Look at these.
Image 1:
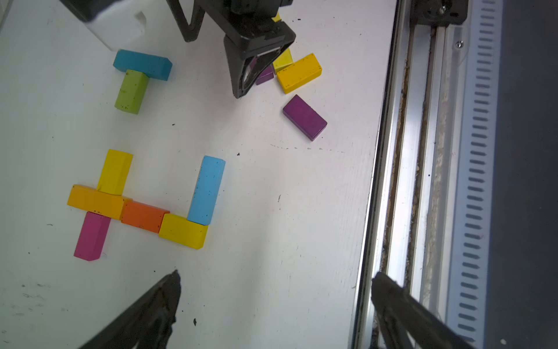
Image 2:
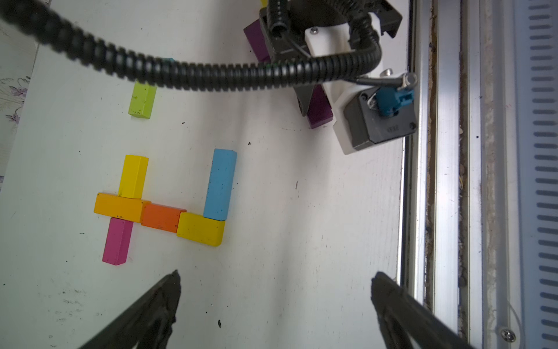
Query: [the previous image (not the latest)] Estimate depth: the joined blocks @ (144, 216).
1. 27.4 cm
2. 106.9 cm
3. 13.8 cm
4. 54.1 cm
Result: 1
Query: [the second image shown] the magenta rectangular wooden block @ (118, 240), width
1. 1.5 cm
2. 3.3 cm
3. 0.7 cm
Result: 2
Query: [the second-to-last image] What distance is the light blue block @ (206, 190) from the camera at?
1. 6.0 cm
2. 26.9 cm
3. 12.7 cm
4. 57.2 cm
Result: 2
